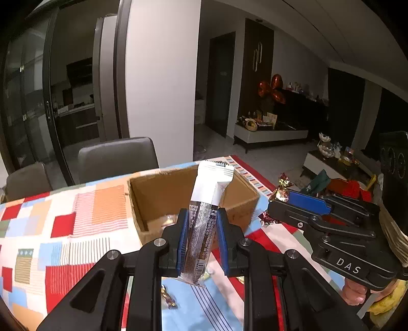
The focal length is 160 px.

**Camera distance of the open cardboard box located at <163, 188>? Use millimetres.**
350

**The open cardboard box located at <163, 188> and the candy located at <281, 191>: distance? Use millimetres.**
267

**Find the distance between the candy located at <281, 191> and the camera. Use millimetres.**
145

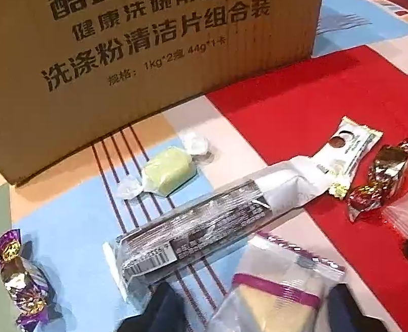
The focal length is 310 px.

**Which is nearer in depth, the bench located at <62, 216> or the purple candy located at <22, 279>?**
purple candy

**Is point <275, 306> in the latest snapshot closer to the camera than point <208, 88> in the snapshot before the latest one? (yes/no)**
Yes

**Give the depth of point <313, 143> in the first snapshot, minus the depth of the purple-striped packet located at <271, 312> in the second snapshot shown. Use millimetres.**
3219

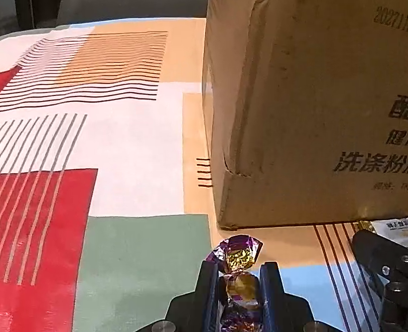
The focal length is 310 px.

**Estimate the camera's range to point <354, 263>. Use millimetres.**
154

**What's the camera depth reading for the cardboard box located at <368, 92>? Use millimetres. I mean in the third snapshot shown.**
107

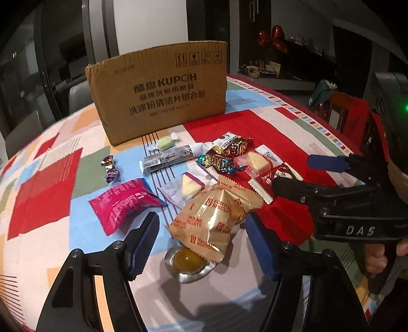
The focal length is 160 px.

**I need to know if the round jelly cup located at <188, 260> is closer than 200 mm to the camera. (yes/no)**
Yes

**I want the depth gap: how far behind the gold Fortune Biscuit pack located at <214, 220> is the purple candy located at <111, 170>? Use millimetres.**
68

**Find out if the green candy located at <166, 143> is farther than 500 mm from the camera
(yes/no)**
No

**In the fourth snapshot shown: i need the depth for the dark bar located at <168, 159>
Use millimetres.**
199

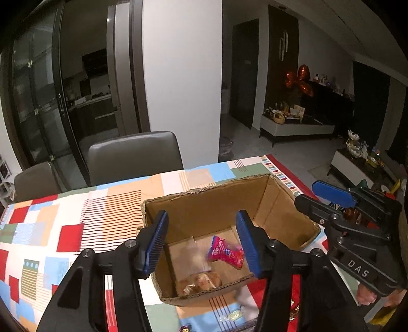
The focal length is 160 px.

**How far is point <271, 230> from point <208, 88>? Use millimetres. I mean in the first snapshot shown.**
3388

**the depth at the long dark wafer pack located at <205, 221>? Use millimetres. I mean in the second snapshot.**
124

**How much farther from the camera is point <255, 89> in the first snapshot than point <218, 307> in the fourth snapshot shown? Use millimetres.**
2140

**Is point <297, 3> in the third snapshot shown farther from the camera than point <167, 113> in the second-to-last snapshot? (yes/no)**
No

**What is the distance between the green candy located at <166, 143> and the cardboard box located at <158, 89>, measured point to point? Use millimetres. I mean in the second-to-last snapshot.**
88

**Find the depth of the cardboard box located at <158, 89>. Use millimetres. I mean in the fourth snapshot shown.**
213

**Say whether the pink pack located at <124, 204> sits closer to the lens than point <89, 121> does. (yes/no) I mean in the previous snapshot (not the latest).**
Yes

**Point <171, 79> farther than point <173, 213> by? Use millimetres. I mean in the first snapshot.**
687

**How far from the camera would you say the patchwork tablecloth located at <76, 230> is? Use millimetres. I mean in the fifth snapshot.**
315

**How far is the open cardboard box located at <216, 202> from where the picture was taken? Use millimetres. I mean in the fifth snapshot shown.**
267

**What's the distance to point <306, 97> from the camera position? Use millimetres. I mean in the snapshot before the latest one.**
2447

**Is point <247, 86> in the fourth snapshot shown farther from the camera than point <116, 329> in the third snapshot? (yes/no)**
Yes

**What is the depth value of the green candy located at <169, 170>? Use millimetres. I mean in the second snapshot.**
151

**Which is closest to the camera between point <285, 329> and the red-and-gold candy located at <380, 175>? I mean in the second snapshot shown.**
point <285, 329>

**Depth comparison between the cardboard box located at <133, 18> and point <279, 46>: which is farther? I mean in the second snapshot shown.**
point <279, 46>

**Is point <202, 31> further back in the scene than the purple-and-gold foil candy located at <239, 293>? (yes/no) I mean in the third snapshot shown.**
Yes

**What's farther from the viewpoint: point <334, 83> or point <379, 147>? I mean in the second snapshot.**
point <334, 83>

